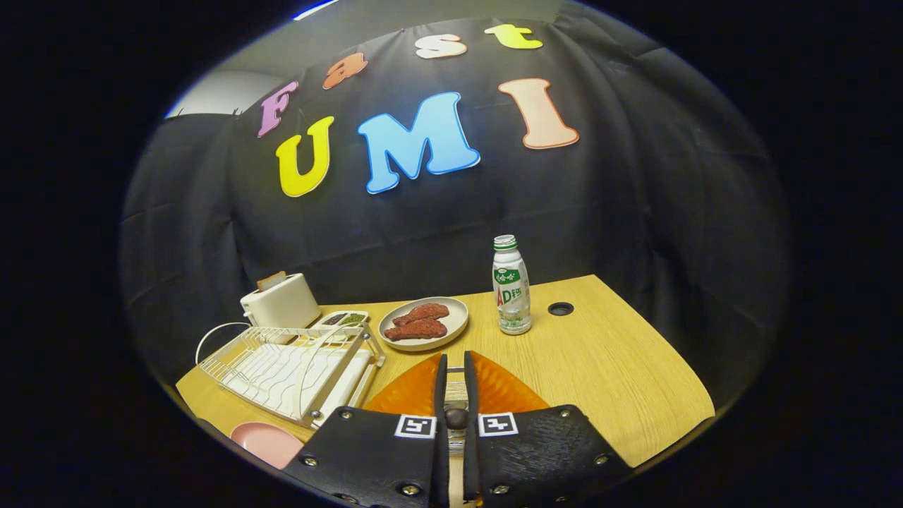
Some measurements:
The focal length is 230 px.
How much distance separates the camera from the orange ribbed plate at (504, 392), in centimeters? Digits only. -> 9
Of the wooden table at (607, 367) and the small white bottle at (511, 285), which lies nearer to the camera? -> wooden table
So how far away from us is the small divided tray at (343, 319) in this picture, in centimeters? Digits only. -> 55
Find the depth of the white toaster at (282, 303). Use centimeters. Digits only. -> 48
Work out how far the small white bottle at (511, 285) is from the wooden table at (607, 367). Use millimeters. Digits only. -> 213
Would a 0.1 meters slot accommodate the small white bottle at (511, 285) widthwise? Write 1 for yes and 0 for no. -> 1
